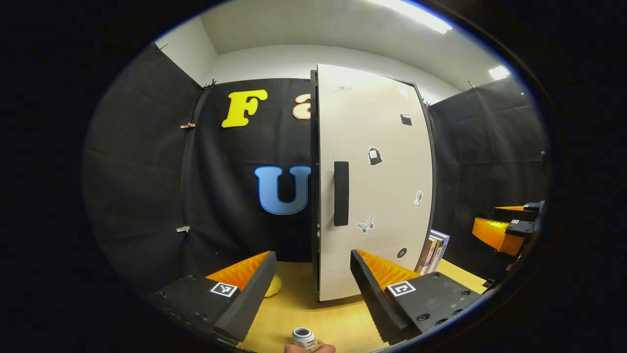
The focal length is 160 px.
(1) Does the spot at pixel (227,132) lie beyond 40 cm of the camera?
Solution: yes
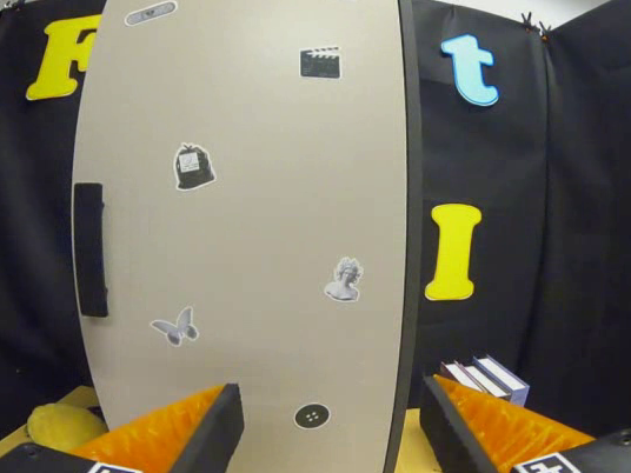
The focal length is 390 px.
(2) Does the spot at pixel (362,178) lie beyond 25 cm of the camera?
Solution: yes
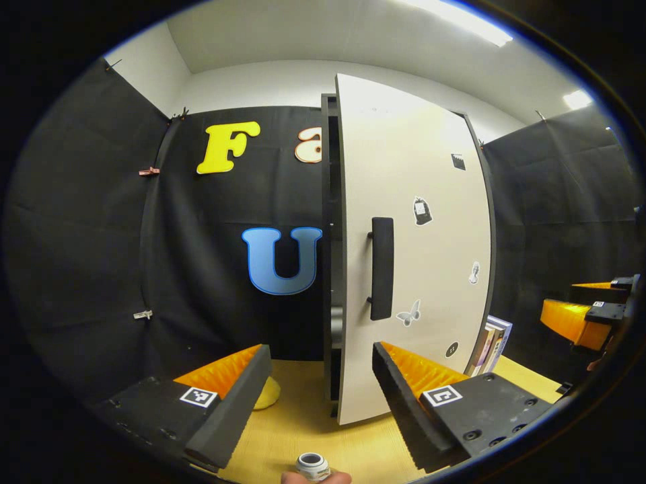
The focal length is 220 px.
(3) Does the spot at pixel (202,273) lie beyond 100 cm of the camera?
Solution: no
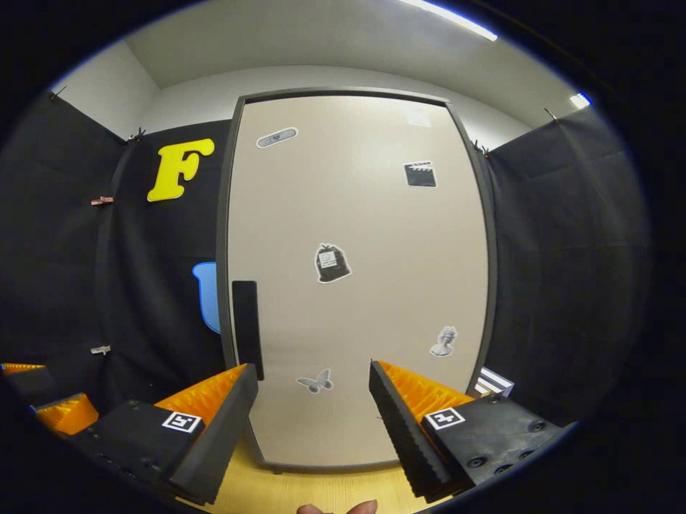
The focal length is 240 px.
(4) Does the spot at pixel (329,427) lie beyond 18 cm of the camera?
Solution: yes
